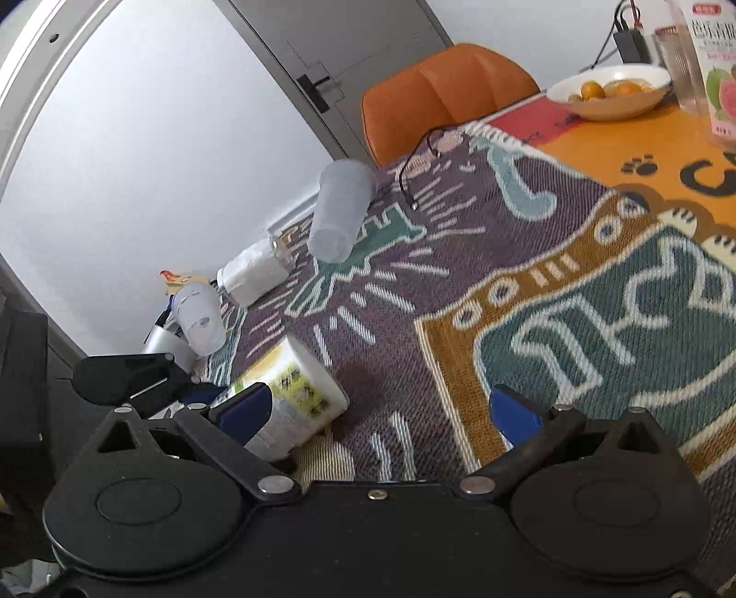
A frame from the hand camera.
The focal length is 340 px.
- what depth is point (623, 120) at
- Roughly 297 millimeters from the viewpoint.
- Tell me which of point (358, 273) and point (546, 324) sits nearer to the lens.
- Should be point (546, 324).
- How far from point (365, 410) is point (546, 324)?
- About 123 millimeters.
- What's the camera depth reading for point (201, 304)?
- Close to 438 millimeters.
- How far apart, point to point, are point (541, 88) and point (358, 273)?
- The distance is about 1171 millimeters.
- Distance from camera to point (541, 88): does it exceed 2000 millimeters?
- Nope
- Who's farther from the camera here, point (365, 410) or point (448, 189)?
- point (448, 189)
